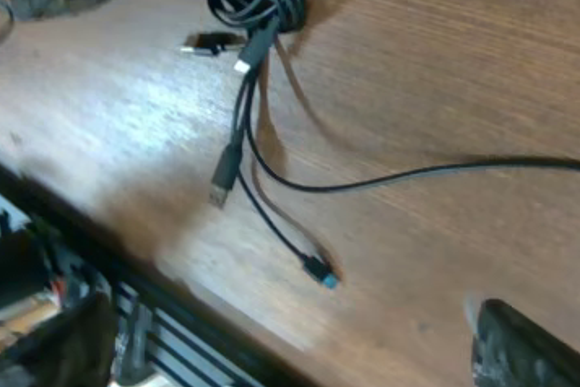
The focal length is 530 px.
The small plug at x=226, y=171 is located 25.4 cm from the end effector's fingertips.
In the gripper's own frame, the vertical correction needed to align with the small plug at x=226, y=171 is 9.6 cm down.
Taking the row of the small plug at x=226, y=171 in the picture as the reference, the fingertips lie below it.
